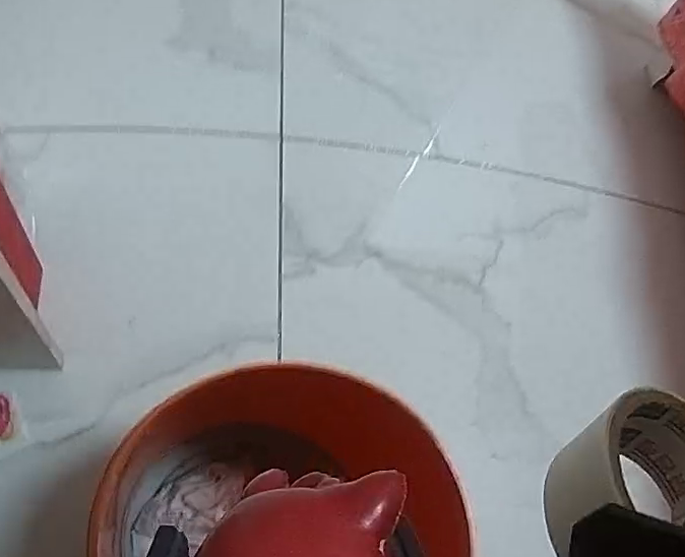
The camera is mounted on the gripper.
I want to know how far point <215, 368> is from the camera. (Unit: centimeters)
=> 60.7 centimeters
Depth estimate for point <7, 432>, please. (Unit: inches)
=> 20.9 inches
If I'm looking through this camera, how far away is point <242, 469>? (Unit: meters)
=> 0.530 meters
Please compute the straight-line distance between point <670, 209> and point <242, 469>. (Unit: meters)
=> 0.748 meters
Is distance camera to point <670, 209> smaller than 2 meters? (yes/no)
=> yes
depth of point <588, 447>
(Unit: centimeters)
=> 10.9 centimeters
